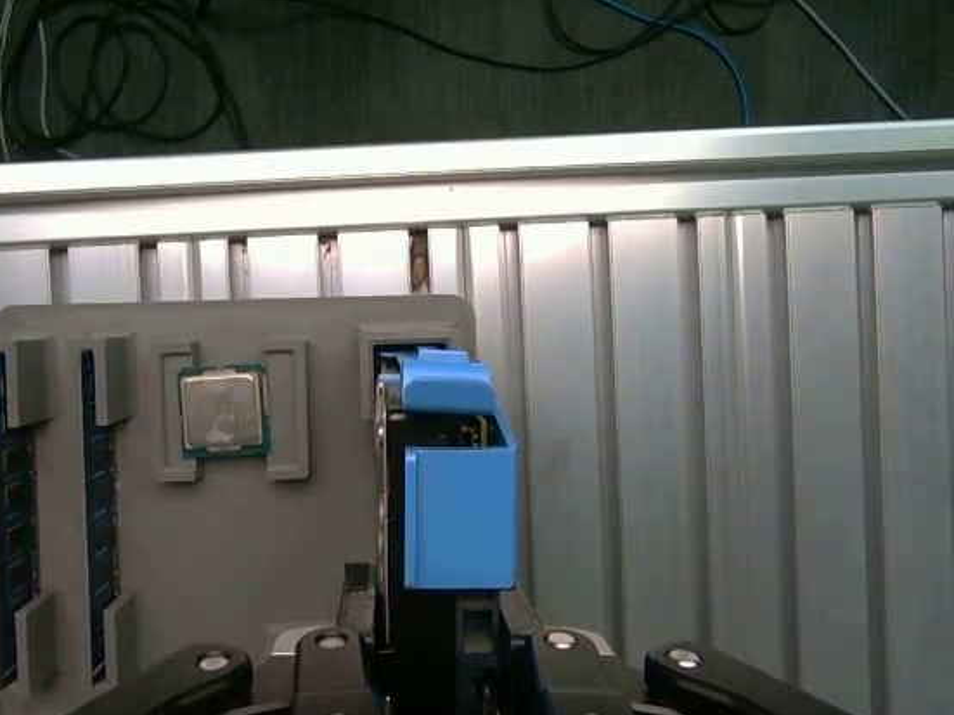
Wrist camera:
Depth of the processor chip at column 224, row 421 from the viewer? 28.2 cm
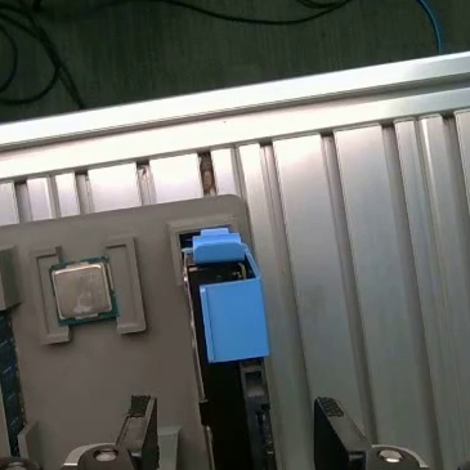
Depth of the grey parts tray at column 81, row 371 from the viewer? 32.0 cm
